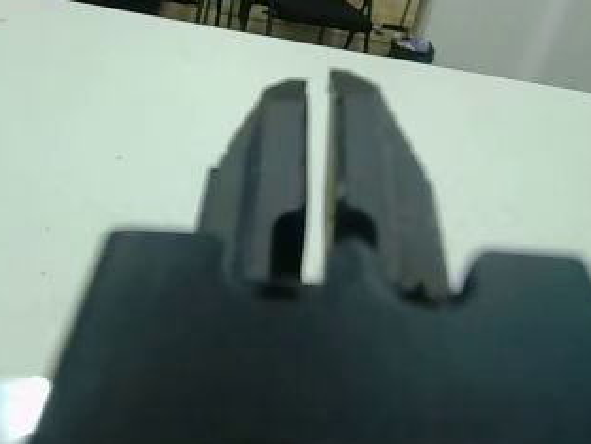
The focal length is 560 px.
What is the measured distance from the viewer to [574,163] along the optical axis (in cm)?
46.3

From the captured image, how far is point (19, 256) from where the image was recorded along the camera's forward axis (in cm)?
24.1

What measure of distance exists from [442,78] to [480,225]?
0.995 feet

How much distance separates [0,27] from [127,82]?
135 mm

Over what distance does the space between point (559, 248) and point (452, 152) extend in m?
0.120

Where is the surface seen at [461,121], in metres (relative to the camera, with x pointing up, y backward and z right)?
(0.091, -0.496, 0.152)

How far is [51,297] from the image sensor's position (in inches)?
8.88

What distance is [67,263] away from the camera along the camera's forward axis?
0.799 feet

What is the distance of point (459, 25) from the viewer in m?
2.715

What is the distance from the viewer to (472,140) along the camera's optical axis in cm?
46.3

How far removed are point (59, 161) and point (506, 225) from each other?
0.268 metres

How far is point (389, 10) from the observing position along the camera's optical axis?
114.18 inches

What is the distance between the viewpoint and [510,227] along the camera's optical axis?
35.1 centimetres

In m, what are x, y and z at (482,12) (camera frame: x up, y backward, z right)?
(1.048, -2.654, 0.941)

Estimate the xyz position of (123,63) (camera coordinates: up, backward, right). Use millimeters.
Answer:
(128, -443, -140)

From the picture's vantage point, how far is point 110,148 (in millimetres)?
328

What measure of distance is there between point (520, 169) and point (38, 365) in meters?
0.362
